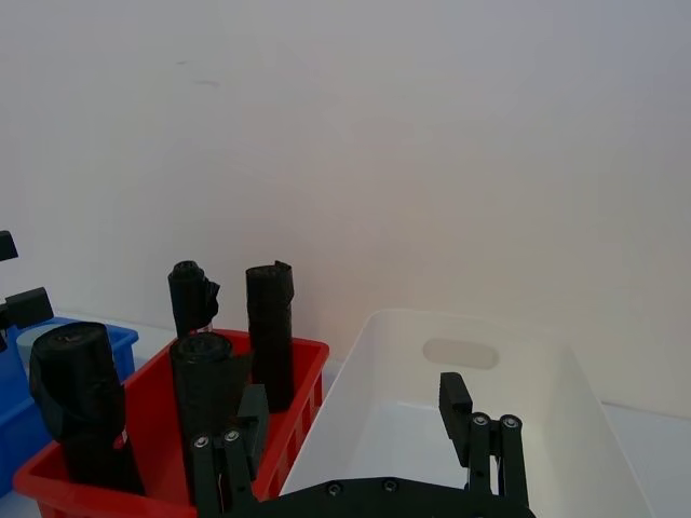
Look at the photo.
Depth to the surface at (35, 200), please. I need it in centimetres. It's about 64.3 cm away.
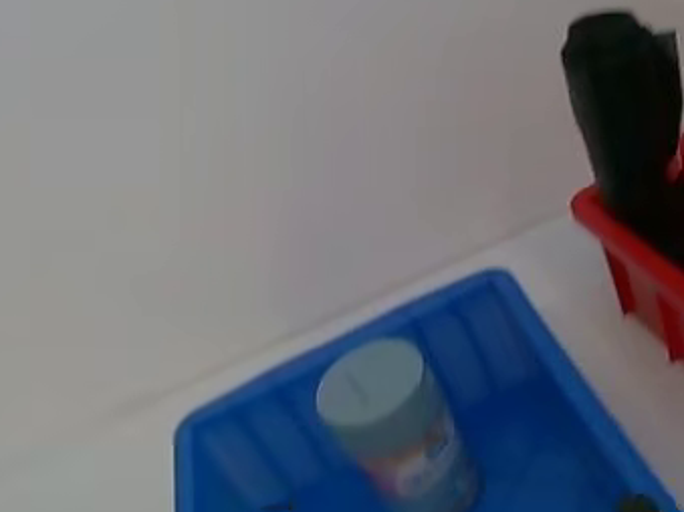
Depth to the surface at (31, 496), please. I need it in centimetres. It's about 50.1 cm away.
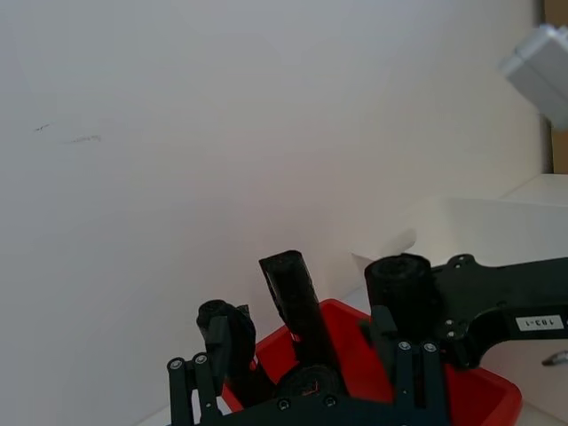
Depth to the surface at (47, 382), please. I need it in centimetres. It's about 38.9 cm away.
